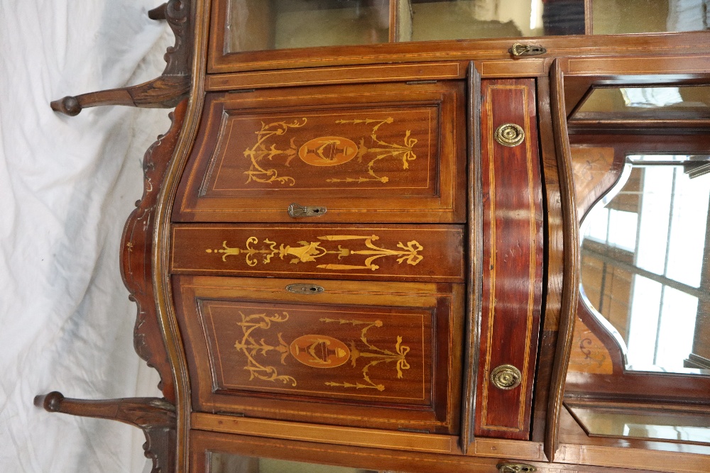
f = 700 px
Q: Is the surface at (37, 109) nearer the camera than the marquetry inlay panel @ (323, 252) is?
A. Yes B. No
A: B
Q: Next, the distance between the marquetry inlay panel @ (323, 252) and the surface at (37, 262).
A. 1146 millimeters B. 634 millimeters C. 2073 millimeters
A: B
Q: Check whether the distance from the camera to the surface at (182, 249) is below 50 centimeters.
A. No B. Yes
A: A
